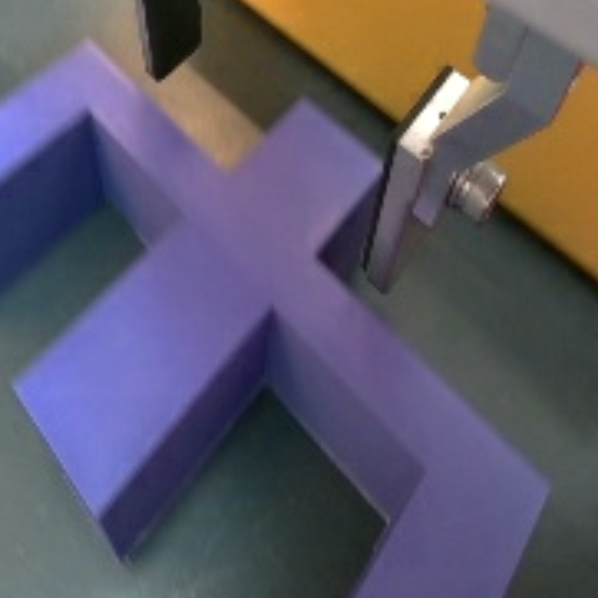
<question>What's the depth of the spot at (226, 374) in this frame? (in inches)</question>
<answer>Approximately 4.7 in</answer>
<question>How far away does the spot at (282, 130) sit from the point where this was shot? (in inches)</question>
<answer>Approximately 5.8 in</answer>
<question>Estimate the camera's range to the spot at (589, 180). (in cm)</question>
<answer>Approximately 15.7 cm</answer>
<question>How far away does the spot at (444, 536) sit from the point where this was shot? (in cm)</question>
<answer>Approximately 10.6 cm</answer>
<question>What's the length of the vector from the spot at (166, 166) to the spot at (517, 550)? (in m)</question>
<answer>Approximately 0.105 m</answer>
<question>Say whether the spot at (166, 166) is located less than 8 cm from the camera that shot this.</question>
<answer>No</answer>
